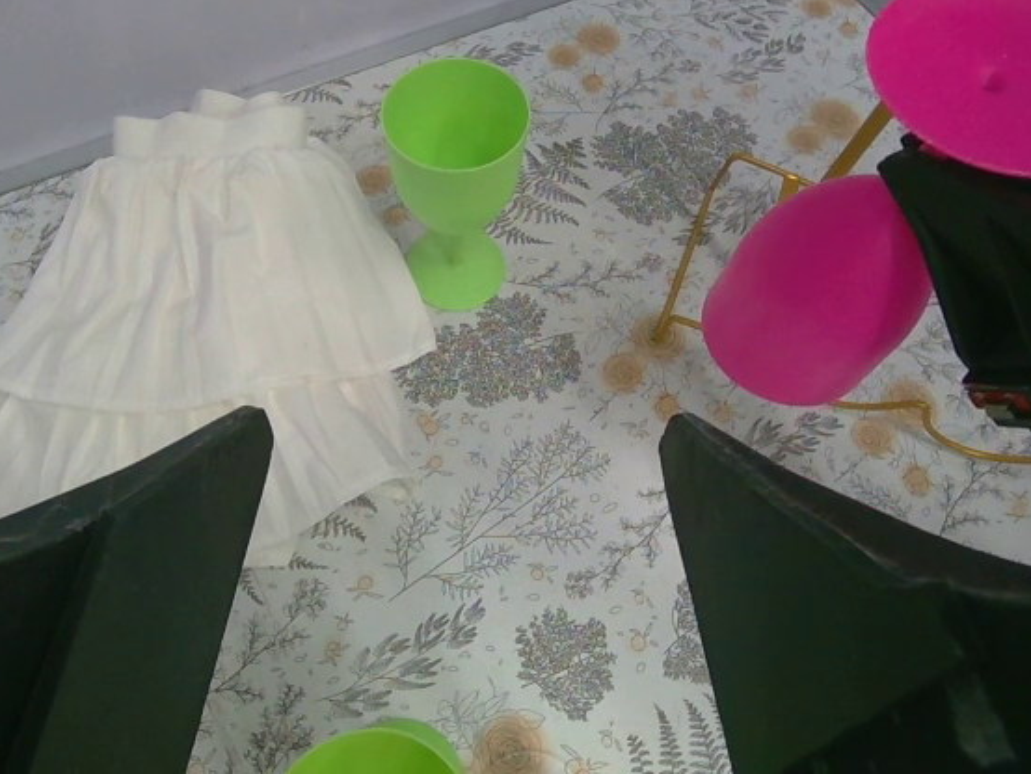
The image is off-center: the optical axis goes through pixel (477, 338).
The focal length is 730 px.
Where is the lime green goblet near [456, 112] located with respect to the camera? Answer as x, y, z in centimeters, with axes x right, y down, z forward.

(-1.1, -13.7, 44.2)

